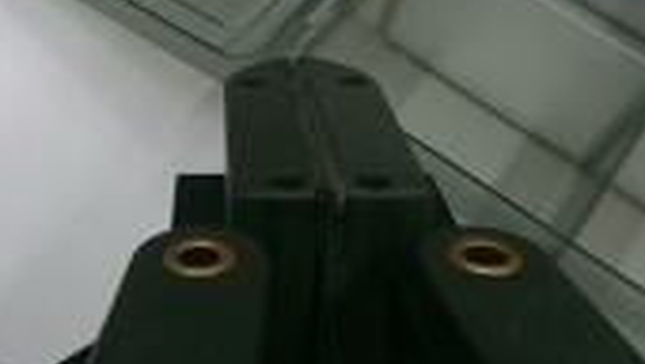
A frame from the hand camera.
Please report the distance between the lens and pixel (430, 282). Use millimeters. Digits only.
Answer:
76
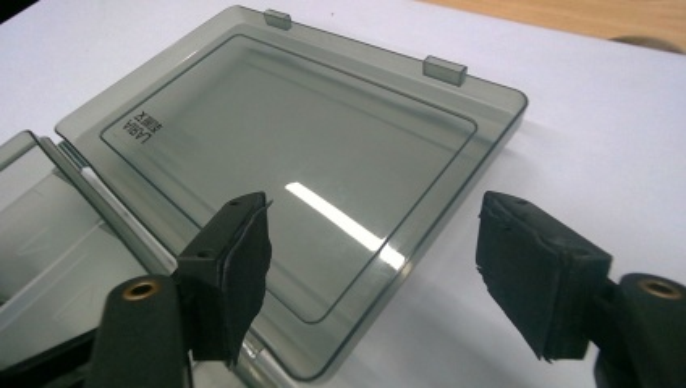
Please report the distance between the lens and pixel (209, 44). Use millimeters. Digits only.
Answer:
270
